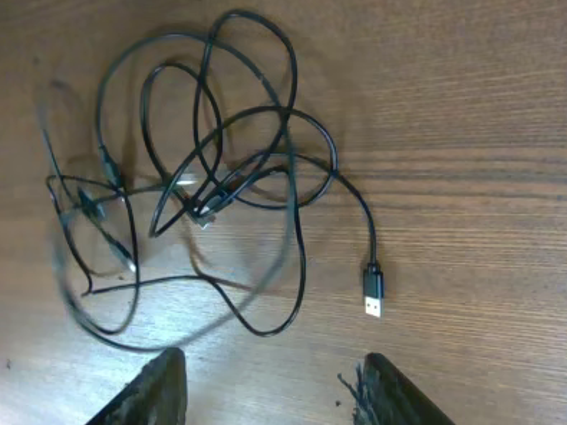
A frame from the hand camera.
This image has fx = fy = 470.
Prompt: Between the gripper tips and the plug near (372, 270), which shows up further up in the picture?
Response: the plug near (372, 270)

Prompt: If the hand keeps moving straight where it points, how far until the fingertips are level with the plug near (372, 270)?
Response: around 189 mm

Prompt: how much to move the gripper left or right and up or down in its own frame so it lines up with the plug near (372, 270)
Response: right: 61 mm / down: 97 mm

